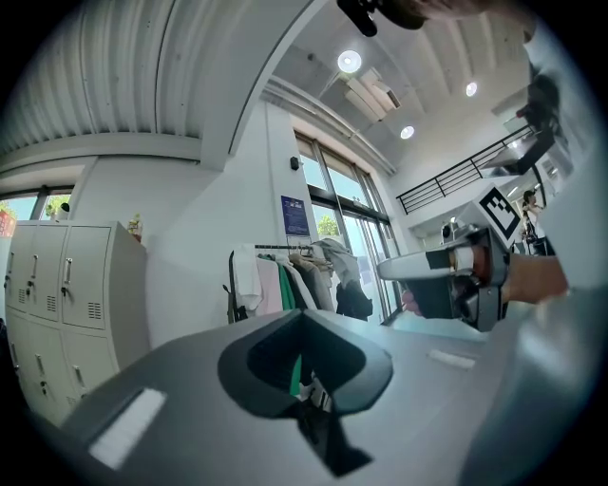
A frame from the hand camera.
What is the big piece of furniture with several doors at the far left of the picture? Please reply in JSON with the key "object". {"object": "lockers"}
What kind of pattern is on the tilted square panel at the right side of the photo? Black and white blocks
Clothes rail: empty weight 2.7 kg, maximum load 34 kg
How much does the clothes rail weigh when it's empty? The clothes rail weighs 2.7 kg when empty.
checking depth order, the point at x=218, y=224 or the point at x=349, y=197 nearer the camera? point at x=218, y=224
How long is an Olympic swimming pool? An Olympic swimming pool is 50 metres long.
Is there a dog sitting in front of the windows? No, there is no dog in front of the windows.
